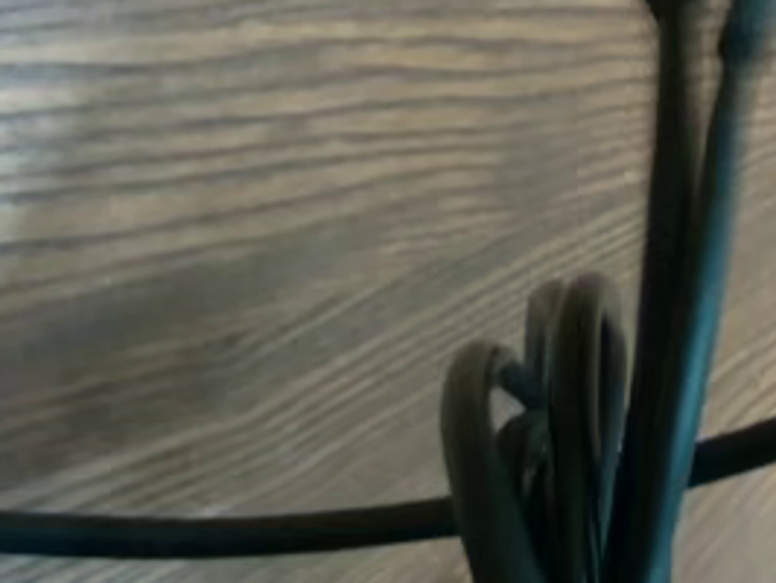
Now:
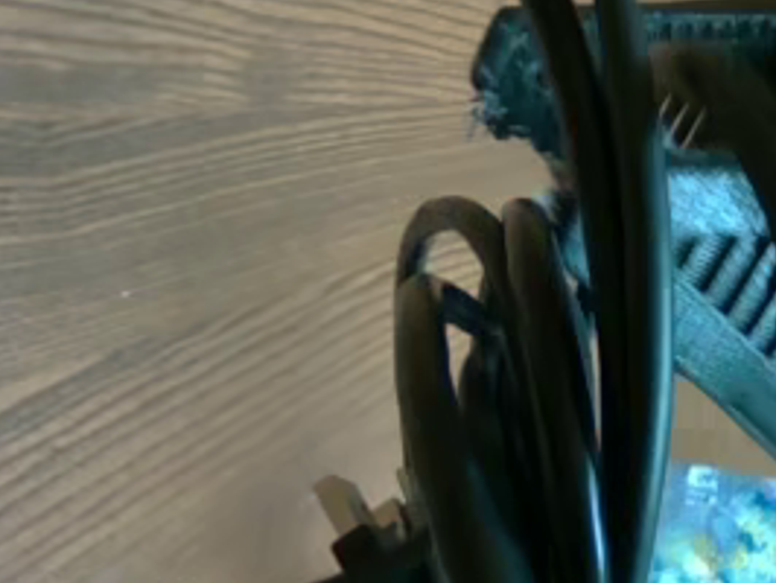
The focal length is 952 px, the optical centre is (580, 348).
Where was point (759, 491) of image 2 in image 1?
out of view
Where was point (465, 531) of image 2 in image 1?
on the gripper
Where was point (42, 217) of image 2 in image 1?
[242, 469]
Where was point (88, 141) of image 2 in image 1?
[293, 343]
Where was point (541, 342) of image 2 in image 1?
moved
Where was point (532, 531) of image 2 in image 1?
on the gripper
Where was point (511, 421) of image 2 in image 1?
on the gripper
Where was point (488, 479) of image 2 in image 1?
on the gripper
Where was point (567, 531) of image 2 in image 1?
on the gripper
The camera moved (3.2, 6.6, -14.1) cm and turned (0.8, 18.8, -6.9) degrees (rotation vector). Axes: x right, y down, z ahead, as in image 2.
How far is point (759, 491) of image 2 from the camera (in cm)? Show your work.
In image 1: out of view, so can't triangulate
Depth by eye ~ 100.2 cm
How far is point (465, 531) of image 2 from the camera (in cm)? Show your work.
In image 1: it moves with the camera, so can't triangulate
Depth by eye ~ 7.9 cm
